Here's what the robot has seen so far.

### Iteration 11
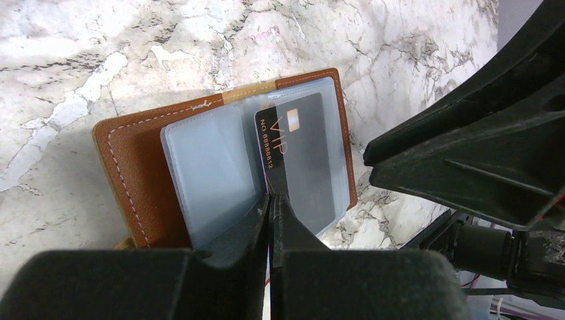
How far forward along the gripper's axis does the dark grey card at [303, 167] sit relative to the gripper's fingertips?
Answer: 21 mm

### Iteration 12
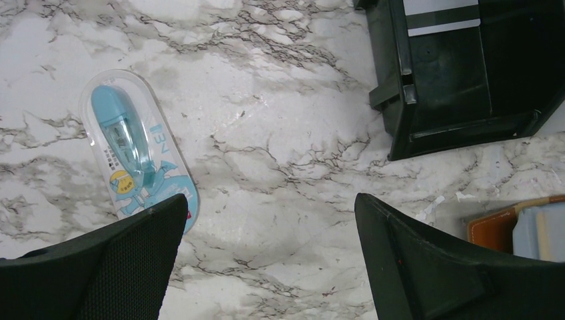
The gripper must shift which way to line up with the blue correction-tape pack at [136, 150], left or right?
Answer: Left
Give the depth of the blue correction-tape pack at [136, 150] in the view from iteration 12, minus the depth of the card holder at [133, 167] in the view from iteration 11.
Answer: 154 mm

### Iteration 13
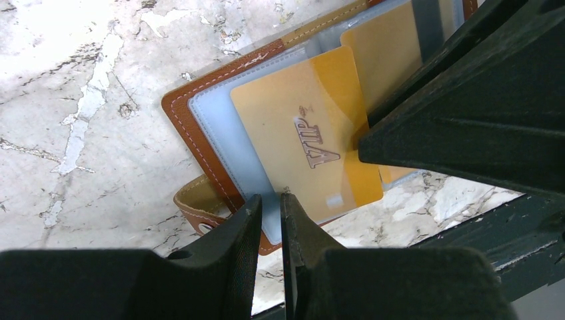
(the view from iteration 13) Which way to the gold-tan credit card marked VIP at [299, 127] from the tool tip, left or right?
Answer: Right
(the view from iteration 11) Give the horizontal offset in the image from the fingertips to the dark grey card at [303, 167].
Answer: 17 mm right
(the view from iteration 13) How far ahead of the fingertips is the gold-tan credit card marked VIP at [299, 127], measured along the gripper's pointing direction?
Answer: 17 mm
